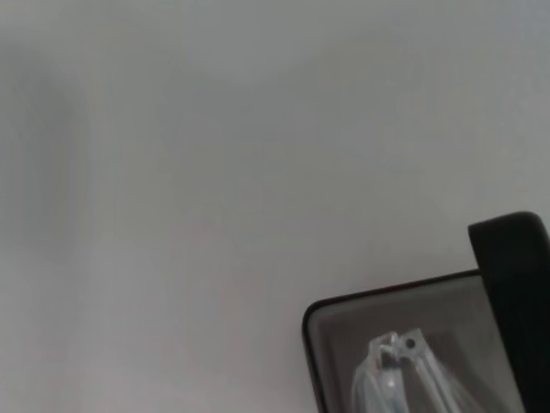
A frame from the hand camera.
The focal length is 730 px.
sensor-to-spot at pixel (328,22) distance (cm)	29.3
line length the spot at pixel (328,22) to the spot at pixel (234,143) (cm)	6.4
the spot at pixel (134,69) depth (cm)	28.7
